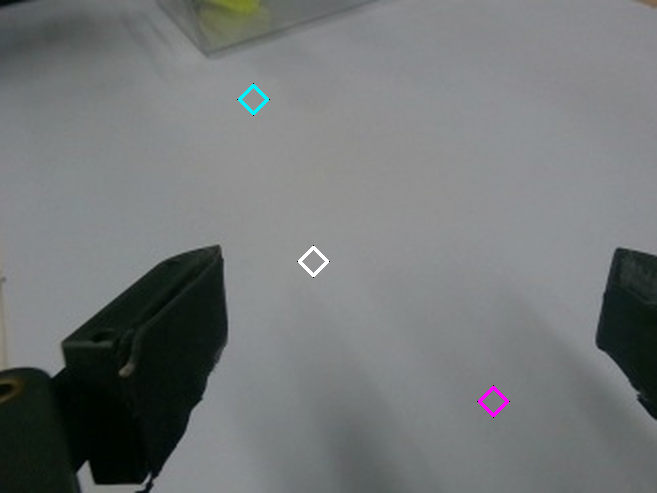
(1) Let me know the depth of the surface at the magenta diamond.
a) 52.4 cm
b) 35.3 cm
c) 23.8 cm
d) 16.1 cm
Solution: d
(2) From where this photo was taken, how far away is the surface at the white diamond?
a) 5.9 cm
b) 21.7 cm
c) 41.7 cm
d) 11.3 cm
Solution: b
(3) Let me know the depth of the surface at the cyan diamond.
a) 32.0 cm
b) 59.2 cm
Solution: a
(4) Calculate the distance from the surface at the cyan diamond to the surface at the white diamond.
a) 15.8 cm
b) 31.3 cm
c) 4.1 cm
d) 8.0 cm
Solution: a
